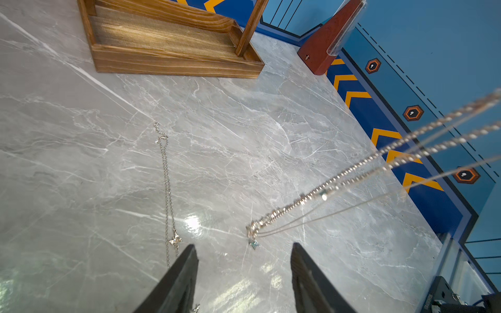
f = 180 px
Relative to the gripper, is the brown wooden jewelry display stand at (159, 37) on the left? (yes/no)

Yes.

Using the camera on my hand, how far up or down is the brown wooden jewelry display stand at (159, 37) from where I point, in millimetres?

Up by 122 mm.

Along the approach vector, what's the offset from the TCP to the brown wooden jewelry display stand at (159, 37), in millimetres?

320 mm.

